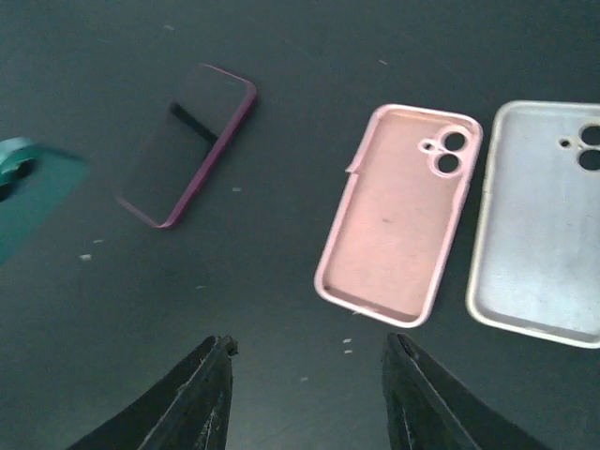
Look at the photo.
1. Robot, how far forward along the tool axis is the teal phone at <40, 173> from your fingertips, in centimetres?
11.9 centimetres
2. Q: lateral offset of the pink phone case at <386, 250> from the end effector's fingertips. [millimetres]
right 56 millimetres
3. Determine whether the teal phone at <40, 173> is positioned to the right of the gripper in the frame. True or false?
false
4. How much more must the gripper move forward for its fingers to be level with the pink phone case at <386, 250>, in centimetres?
14.9 centimetres
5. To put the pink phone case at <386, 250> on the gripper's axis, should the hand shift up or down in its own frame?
down
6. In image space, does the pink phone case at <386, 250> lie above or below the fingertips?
above
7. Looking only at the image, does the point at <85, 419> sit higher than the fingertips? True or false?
false
